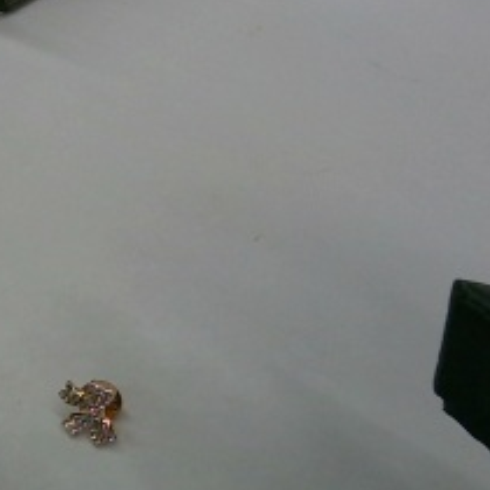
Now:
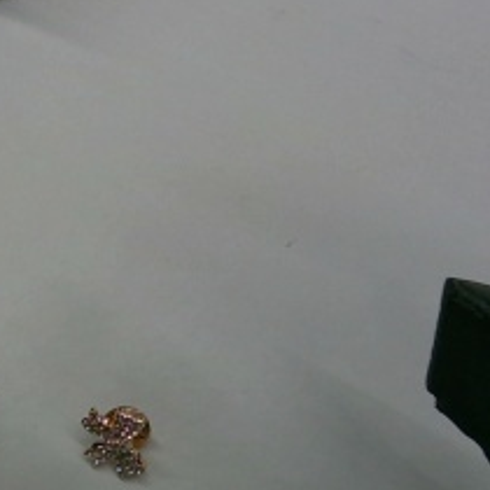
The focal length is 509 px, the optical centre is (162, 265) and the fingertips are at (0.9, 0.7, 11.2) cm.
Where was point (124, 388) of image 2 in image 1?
[102, 368]
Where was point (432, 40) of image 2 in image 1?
[408, 55]
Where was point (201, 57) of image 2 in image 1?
[185, 72]
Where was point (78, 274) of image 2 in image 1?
[63, 267]
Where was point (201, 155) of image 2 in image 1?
[184, 163]
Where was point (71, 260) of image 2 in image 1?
[57, 255]
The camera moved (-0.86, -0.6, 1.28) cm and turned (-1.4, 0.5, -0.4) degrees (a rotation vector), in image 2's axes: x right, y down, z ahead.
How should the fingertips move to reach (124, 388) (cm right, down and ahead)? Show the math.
In image 1: (102, 368)
Lens distortion: small
Without the rotation = (102, 368) rotated by (1.4, -0.5, 0.4) degrees = (97, 355)
Disparity in y = 355 - 388 = -33 px
Pixels from centre = 355 - 265 = 90 px
Depth = (focal length × move down - pixels from centre × move ahead) / disparity = (509 × (-0.6) - 90 × 1.28) / (-33) = (-305.4 - 115.2) / (-33) = -420.6 / (-33) = 12.7 cm
Right of the camera = (x - centre x) × depth / focal length = (124 - 162) × 12.7 / 509 = -0.9 cm
Down from the camera = (y - centre y) × depth / focal length = (388 - 265) × 12.7 / 509 = 3.1 cm
From the fingertips = (right, down, depth) - fingertips = (-0.9, 3.1, 12.7) - (0.9, 0.7, 11.2) = (-1.8, 2.4, 1.5) cm
If I closed now, would that point be between the fingertips? no
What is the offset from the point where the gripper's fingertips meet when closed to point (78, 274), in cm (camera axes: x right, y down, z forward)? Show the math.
In image 1: (63, 267)
Lens distortion: small
Without the rotation = (63, 267) rotated by (1.4, -0.5, 0.4) degrees = (58, 254)
Disparity in x = 58 - 78 = -20 px
Pixels from centre = 58 - 162 = -104 px
Depth = (focal length × move right - pixels from centre × move ahead) / disparity = (509 × (-0.86) - (-104) × 1.28) / (-20) = (-437.74 - (-133.12)) / (-20) = -304.62 / (-20) = 15.2 cm
Right of the camera = (x - centre x) × depth / focal length = (78 - 162) × 15.2 / 509 = -2.5 cm
Down from the camera = (y - centre y) × depth / focal length = (274 - 265) × 15.2 / 509 = 0.3 cm
From the fingertips = (right, down, depth) - fingertips = (-2.5, 0.3, 15.2) - (0.9, 0.7, 11.2) = (-3.4, -0.4, 4.0) cm
If I closed now, would that point be between the fingertips? no
